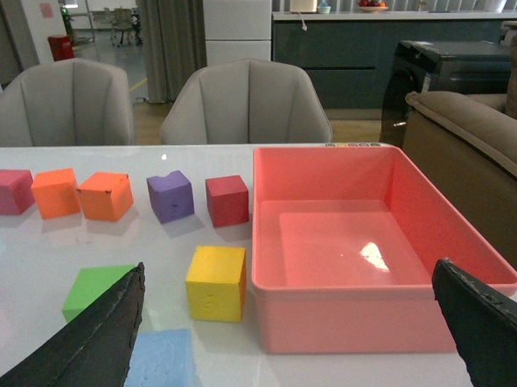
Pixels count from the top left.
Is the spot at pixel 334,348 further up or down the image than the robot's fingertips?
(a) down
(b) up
a

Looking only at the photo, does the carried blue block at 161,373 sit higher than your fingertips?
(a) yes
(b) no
b

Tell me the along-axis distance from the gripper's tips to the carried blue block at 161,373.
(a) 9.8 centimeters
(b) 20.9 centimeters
a

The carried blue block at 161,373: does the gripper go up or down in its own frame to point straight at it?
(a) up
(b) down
b

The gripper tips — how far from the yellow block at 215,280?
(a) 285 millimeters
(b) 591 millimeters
a

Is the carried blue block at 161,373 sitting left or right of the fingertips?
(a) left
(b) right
a

